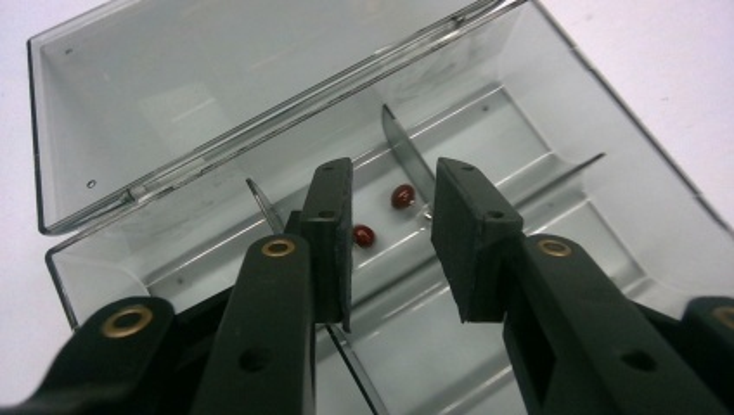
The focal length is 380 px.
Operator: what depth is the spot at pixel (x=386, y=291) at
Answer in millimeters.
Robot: 155 mm, roughly.
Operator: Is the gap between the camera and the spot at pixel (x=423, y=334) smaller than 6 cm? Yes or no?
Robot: No
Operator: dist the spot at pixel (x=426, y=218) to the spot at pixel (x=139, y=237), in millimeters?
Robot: approx 113 mm
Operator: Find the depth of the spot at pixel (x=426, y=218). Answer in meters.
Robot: About 0.161 m from the camera.
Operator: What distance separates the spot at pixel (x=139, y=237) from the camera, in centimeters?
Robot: The camera is 14.0 cm from the spot at pixel (x=139, y=237).
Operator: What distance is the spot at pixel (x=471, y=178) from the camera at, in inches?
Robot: That's 3.8 in.
